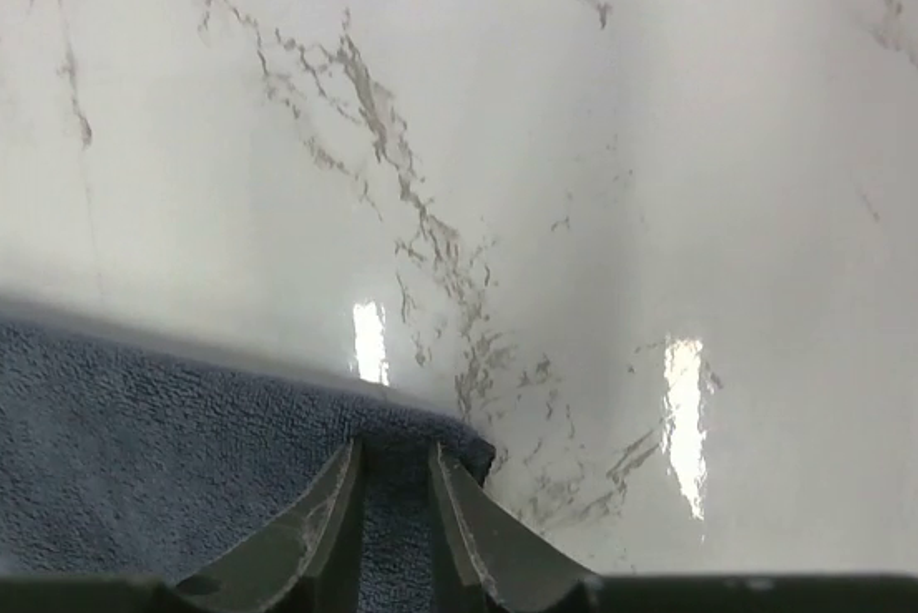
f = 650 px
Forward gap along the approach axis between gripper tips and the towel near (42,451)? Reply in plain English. I'd say 2.1 cm.
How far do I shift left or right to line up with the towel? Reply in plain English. Approximately 10.0 cm left.
